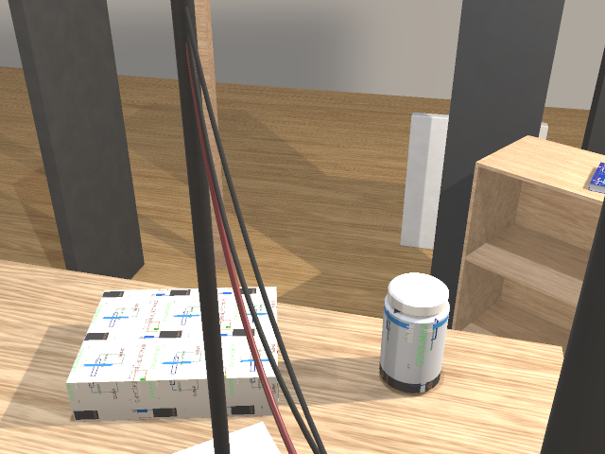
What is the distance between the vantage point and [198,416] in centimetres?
65.9

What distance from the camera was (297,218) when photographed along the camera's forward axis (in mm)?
3041

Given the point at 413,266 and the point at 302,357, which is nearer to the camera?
the point at 302,357

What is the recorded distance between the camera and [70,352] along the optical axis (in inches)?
29.65

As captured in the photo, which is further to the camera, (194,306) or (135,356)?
(194,306)

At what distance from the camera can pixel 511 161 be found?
1.545 metres

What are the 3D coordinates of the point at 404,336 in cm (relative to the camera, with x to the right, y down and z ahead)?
(10.7, 11.5, 65.1)

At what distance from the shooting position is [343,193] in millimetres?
3297

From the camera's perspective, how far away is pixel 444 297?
64.4cm

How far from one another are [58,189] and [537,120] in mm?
1512

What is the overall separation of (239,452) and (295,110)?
4083 mm

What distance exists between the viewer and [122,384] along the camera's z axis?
0.633 meters

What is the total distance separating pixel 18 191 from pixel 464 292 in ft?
8.395

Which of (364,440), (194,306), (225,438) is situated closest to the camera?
(225,438)

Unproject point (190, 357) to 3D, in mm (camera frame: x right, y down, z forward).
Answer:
(-120, 139, 663)

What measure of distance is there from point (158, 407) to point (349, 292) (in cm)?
186.8

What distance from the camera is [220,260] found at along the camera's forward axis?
8.581 ft

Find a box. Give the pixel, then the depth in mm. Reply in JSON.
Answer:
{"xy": [165, 357], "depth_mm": 663}
